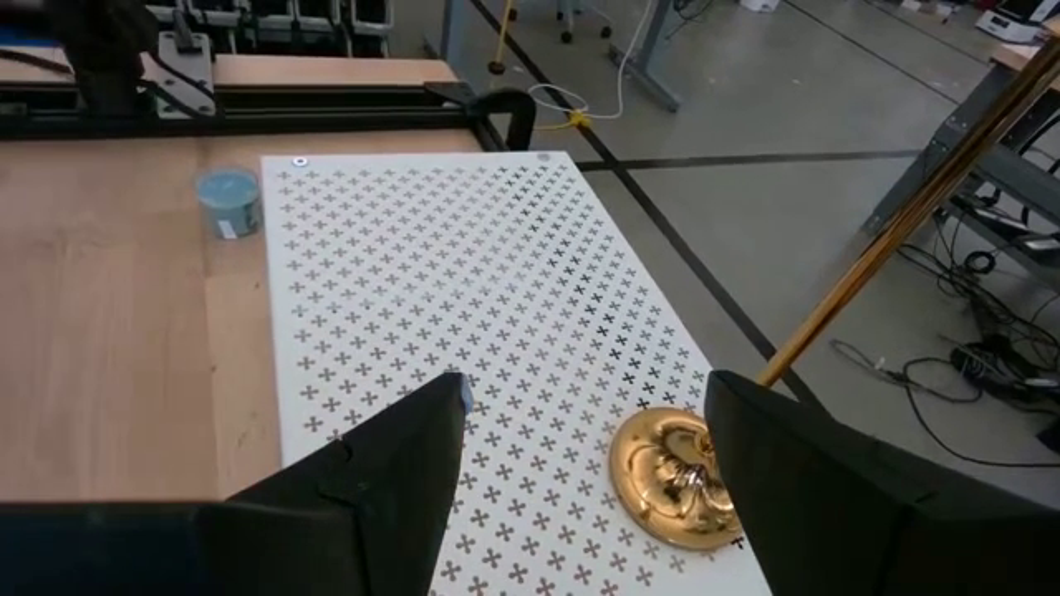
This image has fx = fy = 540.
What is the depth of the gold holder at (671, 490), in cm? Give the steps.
Actual size: about 6.4 cm
Opposite edges: (644, 410), (691, 548)
Size in pixels = sqrt((691 - 644)^2 + (548 - 410)^2) = 146 px
Distance = focal length * actual size / size in pixels = 540 * 6.4 / 146 = 23.7 cm
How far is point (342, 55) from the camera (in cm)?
207.2
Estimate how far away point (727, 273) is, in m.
1.995
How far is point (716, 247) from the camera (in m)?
2.098
